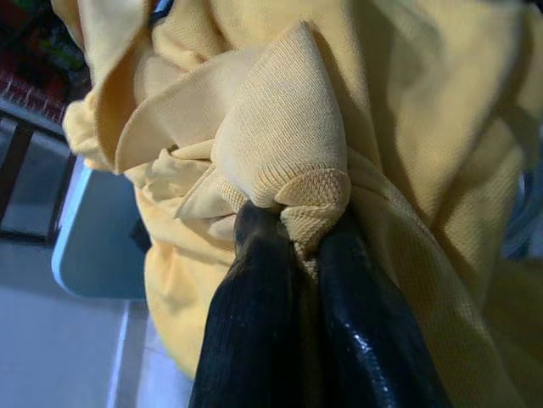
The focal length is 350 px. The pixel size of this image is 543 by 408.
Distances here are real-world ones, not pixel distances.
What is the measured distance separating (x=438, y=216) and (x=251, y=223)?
0.195 ft

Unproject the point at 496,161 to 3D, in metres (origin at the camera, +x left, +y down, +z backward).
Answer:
(-0.069, -0.013, -0.105)

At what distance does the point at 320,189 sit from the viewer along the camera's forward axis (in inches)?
2.81

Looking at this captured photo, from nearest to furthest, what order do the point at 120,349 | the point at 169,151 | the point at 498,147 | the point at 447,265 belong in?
1. the point at 447,265
2. the point at 498,147
3. the point at 169,151
4. the point at 120,349

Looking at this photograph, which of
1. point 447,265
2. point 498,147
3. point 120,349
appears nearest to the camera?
point 447,265

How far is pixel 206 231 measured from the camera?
13.5cm

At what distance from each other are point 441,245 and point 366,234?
0.126ft

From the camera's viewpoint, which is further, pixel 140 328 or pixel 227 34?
pixel 140 328

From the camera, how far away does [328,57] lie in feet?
0.331

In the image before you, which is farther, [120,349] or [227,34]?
[120,349]

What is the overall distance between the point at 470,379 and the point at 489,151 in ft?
0.216

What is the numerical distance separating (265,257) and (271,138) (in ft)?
0.097

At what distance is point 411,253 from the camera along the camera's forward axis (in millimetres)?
84

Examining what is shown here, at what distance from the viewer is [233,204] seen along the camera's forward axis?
0.093 metres

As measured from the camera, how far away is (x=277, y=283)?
62mm

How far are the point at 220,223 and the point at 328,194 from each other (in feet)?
0.203

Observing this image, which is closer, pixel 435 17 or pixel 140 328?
pixel 435 17

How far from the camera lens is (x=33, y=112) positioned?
39.33 inches

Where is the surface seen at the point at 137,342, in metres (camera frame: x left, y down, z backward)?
(0.446, 0.453, -1.128)

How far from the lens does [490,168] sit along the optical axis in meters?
0.104

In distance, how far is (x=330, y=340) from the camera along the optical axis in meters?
0.060

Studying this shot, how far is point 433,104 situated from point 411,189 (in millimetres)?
30

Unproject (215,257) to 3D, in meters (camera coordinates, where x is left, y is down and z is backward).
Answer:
(0.024, 0.022, -0.144)
